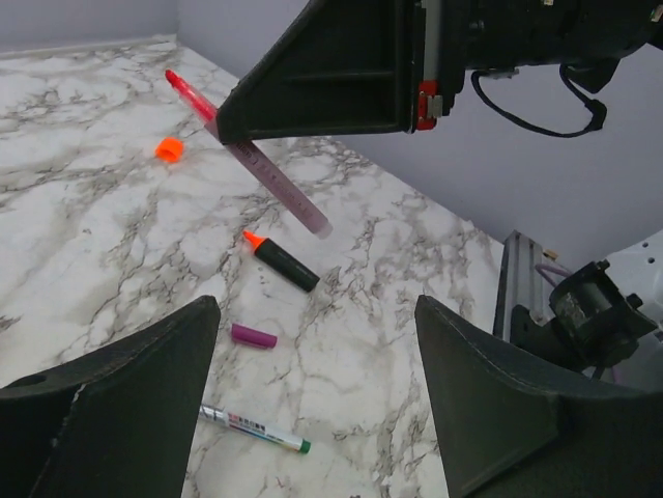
> how far left or right do the fingers have to go to be in line with the black marker
Use cm. No need to be exact. Tell me briefly.
Maybe 6 cm to the left.
> What's the along-axis gap between the gripper tips and the magenta cap @ 242,334 (cm)? No need to be exact. Tell me briefly.
Something like 9 cm.
> Where's the orange cap @ 169,150 relative to the claw, left or right? Answer in a sentence.
I'd say left.
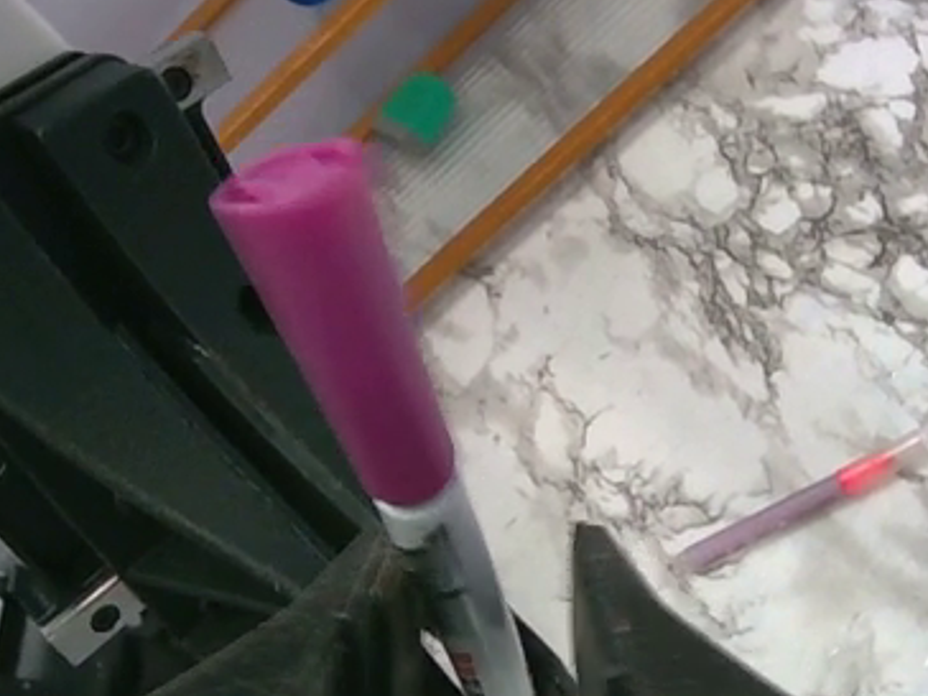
> how far left or right do the fingers have to go to be in line with the dull pink pen @ 857,478
Use cm. No need to be exact. Tell me briefly.
Maybe 15 cm to the right.
> What's the along-axis gap between the gripper tips and the dull pink pen @ 857,478 (cm)? No need to be exact. Tell me briefly.
Something like 18 cm.
> Where's the magenta cap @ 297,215 relative to the claw, left or right? Answer in a sentence.
I'd say left.
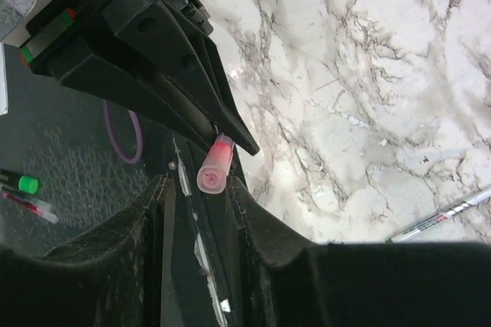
> how far left or right do the fingers have to go to be in line with the white-grey pen @ 443,215
Use cm. No need to be exact. Tell me briefly.
Maybe 25 cm to the right.
> What's the along-axis gap between the gripper tips and the white-grey pen @ 443,215 (cm)? No need to be exact. Tell me briefly.
Something like 9 cm.
